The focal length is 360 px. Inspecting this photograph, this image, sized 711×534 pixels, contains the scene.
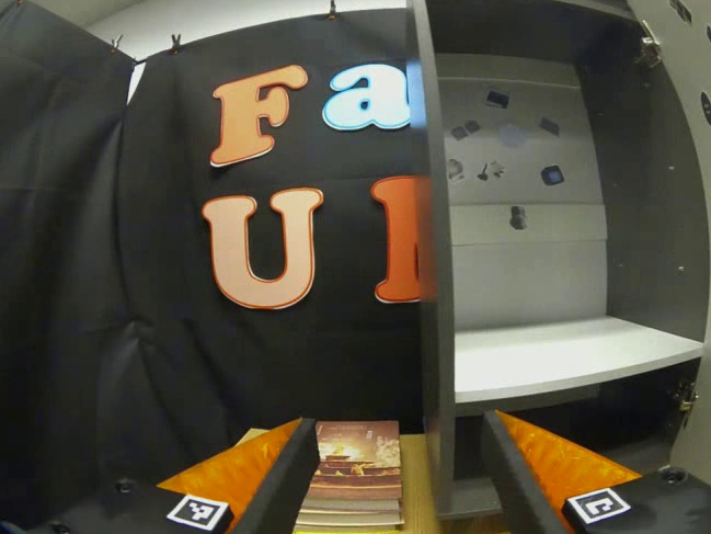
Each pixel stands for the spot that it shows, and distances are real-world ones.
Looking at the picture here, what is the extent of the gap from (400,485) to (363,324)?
1.494ft

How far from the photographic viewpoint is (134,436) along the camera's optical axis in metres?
0.701

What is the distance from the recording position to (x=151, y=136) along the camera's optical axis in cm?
86.9

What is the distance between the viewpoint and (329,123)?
2.775 ft

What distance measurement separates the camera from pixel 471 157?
1.988ft

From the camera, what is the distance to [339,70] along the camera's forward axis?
85.2 centimetres

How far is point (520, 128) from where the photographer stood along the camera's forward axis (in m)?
0.589

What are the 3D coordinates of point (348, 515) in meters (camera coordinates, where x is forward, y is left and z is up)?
(0.403, 0.026, -0.418)

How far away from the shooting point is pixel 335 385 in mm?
846

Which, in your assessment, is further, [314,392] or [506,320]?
[314,392]

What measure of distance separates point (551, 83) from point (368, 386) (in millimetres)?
905

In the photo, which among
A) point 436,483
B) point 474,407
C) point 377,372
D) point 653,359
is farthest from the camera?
point 377,372

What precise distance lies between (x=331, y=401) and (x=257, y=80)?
3.354 feet

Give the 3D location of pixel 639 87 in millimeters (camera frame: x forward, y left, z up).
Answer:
(357, -444, 337)

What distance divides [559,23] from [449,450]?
0.743 m

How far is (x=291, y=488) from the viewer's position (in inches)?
4.09

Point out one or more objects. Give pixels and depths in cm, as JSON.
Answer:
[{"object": "white shelf", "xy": [571, 358], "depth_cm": 36.5}]

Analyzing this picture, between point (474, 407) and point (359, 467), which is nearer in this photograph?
point (359, 467)
